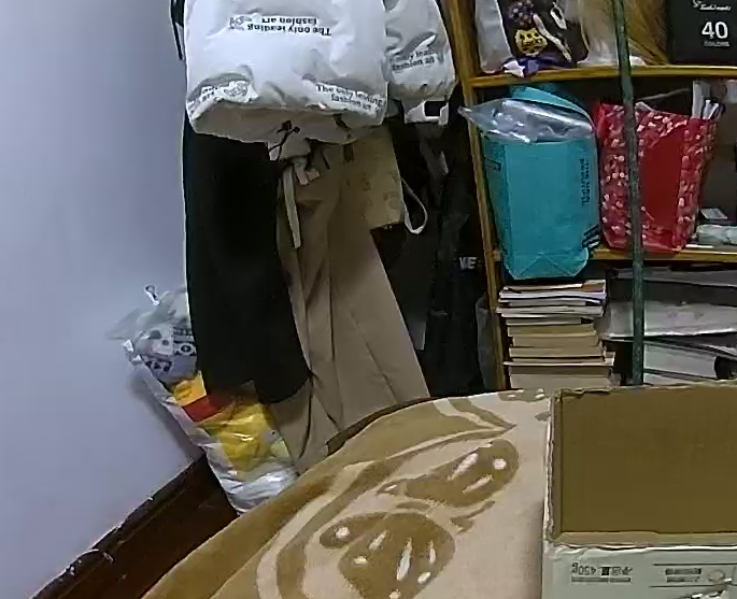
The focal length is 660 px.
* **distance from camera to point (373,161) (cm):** 118.0
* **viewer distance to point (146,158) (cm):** 123.1
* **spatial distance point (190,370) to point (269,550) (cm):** 69.5
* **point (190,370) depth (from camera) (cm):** 113.9
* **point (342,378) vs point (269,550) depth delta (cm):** 74.3
